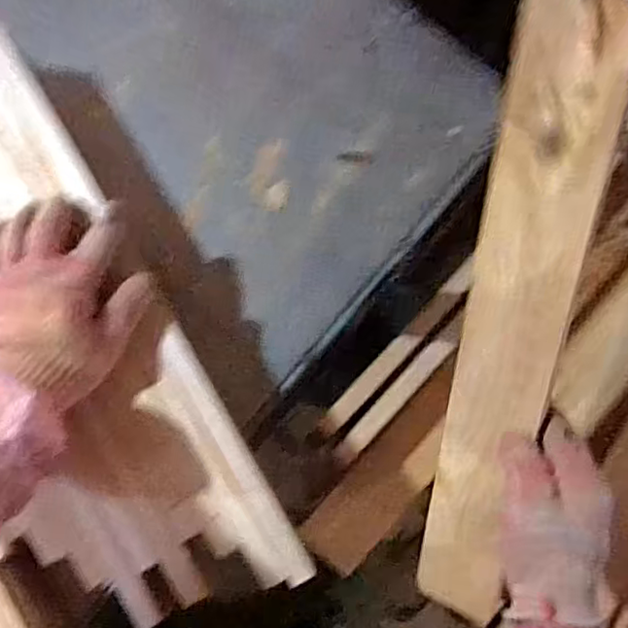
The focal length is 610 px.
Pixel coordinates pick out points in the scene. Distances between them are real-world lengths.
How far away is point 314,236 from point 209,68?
0.182 m

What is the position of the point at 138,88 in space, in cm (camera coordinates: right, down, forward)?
(-15.8, -19.4, 57.8)

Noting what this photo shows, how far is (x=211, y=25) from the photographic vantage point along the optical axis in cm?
60.9

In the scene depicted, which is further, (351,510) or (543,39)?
(351,510)

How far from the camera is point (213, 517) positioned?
0.434 meters

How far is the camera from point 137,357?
0.455 m

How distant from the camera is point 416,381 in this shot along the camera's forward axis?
0.596 metres

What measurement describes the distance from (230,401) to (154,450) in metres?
0.091

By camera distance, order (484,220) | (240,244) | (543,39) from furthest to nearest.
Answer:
1. (240,244)
2. (484,220)
3. (543,39)

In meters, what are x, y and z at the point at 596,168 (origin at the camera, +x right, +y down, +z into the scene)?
(0.166, -0.081, 0.392)

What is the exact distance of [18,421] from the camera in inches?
14.00

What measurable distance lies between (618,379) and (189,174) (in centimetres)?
47.6

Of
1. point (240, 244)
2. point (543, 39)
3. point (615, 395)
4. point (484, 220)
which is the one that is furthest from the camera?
point (615, 395)

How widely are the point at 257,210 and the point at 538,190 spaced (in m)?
0.250

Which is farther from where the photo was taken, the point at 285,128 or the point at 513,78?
the point at 285,128

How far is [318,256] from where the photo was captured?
565 millimetres

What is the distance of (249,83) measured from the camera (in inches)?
23.61

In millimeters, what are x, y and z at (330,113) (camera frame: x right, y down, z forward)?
(12, -175, 596)

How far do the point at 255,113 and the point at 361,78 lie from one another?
101 mm

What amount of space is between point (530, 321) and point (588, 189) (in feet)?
0.287

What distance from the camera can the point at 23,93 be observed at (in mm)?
506

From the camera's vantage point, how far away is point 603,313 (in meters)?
0.705

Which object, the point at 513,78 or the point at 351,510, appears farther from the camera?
the point at 351,510
